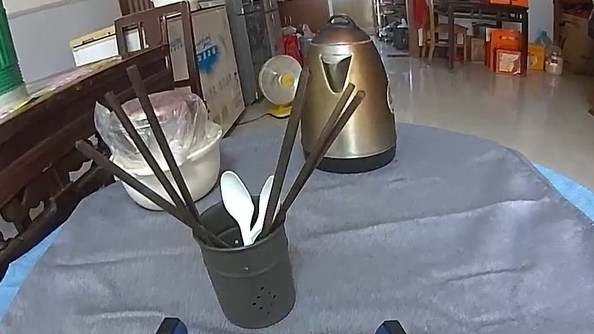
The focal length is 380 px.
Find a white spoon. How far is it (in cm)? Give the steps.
Pixel: (237, 199)
Endpoints: (223, 173), (251, 228)
Apparent span = √((251 − 223)² + (228 − 173)²) = 62 px
Actual span ≈ 5.6 cm
Depth = focal length × actual span / apparent span = 380 × 5.6 / 62 = 34.3 cm
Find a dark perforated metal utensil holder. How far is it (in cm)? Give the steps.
Pixel: (251, 278)
Endpoints: (208, 272), (288, 254)
Apparent span = √((288 − 208)² + (272 − 254)²) = 82 px
Actual span ≈ 7.2 cm
Depth = focal length × actual span / apparent span = 380 × 7.2 / 82 = 33.4 cm
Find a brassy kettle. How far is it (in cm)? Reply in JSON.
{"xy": [340, 55], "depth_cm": 49.8}
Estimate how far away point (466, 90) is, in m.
2.81
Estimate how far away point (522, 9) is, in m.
2.79
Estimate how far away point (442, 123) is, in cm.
223.9
